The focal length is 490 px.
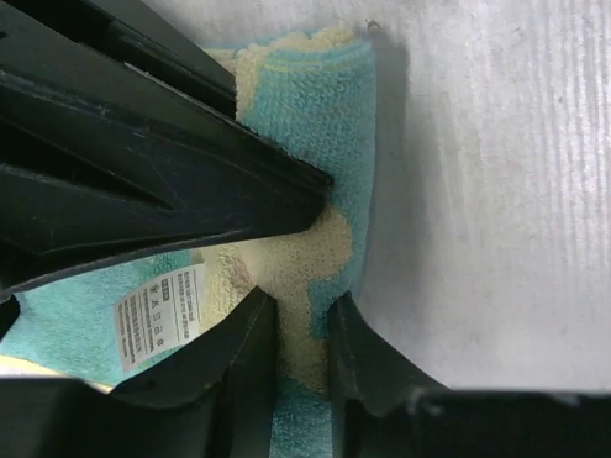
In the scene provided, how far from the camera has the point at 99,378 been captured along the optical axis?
0.625ft

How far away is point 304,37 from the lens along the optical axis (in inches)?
4.82

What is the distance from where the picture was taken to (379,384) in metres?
0.075

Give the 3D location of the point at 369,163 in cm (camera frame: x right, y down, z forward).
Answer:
(1.7, -1.7, 12.9)

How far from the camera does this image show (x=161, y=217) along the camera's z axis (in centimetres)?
11.1

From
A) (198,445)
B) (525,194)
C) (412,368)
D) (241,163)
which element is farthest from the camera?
(525,194)

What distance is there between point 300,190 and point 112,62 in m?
0.047

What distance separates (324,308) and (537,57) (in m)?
0.084

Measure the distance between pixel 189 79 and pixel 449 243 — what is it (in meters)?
0.085

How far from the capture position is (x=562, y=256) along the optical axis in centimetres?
13.5

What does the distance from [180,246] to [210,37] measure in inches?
2.66

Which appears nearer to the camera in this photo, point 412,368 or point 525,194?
point 412,368

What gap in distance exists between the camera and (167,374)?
0.260 feet

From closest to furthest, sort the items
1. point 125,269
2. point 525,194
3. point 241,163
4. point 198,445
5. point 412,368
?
point 198,445, point 412,368, point 241,163, point 525,194, point 125,269

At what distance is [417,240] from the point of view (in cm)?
14.6

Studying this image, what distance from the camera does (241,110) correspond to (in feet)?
0.381

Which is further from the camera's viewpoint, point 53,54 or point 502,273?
point 502,273

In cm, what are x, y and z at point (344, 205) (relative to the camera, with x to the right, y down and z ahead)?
(1.0, -0.6, 12.6)

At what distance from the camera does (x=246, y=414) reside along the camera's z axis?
3.23 inches

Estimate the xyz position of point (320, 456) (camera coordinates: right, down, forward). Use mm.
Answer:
(4, 65, 137)

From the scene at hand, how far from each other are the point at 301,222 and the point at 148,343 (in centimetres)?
8.4

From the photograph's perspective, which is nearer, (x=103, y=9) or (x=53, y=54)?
(x=53, y=54)

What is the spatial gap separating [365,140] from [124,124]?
0.059 meters
